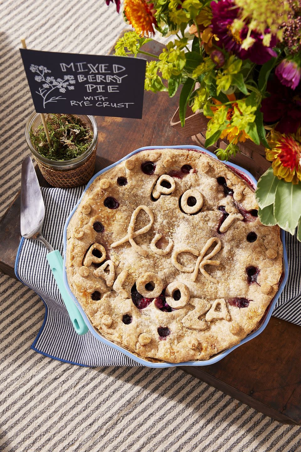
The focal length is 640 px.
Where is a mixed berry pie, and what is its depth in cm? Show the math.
Position in the image: (172, 255)
Opposite edges: (93, 183), (253, 329)
Apparent span = sqrt((253 - 93)^2 + (329 - 183)^2) = 217 px
Physical span: about 26.3 cm
Depth = focal length * physical span / apparent span = 640 * 26.3 / 217 = 77.6 cm
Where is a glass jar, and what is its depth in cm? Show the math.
Position in the image: (65, 167)
Opposite edges: (25, 127), (90, 177)
Apparent span = sqrt((90 - 25)^2 + (177 - 127)^2) = 82 px
Physical span: about 10.5 cm
Depth = focal length * physical span / apparent span = 640 * 10.5 / 82 = 82.0 cm
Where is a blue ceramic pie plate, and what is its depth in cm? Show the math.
Position in the image: (218, 355)
Opposite edges: (138, 149), (209, 364)
Apparent span = sqrt((209 - 138)^2 + (364 - 149)^2) = 226 px
Physical span: about 26.9 cm
Depth = focal length * physical span / apparent span = 640 * 26.9 / 226 = 76.2 cm
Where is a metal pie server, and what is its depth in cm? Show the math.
Position in the image: (34, 233)
Opposite edges: (22, 164), (79, 333)
Apparent span = sqrt((79 - 22)^2 + (333 - 164)^2) = 178 px
Physical span: about 23.9 cm
Depth = focal length * physical span / apparent span = 640 * 23.9 / 178 = 85.9 cm
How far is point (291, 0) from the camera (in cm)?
56.7
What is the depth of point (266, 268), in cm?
76.5
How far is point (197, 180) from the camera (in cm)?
79.0
